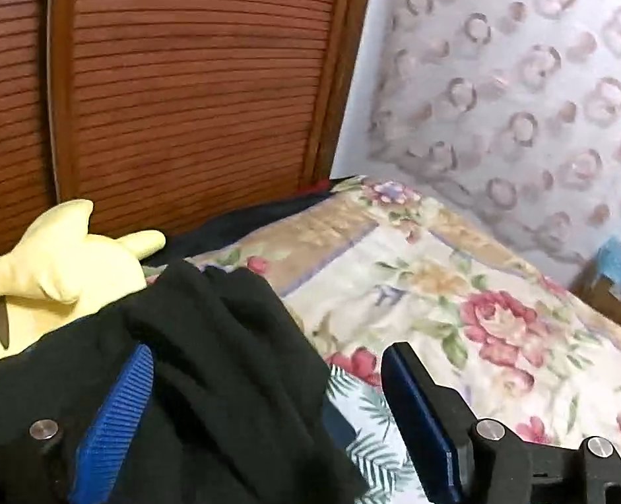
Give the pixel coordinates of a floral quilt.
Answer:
(468,316)

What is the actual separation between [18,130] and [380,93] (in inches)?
43.88

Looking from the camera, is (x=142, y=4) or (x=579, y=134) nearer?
(x=142, y=4)

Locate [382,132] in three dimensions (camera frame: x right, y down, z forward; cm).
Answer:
(25.1, -40.3, 134.5)

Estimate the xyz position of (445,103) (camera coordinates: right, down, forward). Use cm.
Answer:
(42.7, -45.6, 116.7)

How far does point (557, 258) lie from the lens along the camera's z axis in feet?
3.687

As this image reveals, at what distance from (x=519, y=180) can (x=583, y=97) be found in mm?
331

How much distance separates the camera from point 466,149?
46.80 inches

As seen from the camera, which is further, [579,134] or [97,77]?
[579,134]

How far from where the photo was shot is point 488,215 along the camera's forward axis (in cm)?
122.4

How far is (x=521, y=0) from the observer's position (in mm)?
874

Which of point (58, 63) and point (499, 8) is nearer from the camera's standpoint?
point (58, 63)

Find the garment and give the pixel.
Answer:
[138,454]

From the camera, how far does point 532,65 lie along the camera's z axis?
37.17 inches

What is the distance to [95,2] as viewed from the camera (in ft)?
1.340

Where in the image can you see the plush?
(33,289)

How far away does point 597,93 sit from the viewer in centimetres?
85.3

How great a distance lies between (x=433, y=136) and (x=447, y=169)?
111mm

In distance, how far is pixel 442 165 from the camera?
1.260 m

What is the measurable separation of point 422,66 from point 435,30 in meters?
0.128
